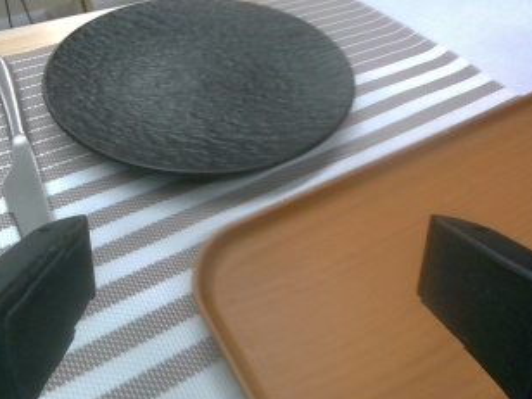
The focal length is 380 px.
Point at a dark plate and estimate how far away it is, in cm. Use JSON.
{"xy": [199, 87], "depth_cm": 26.4}
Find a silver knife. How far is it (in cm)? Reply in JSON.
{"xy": [25, 194], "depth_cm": 20.6}
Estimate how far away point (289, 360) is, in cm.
15.7
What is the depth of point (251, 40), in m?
0.296
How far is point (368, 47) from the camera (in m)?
0.322
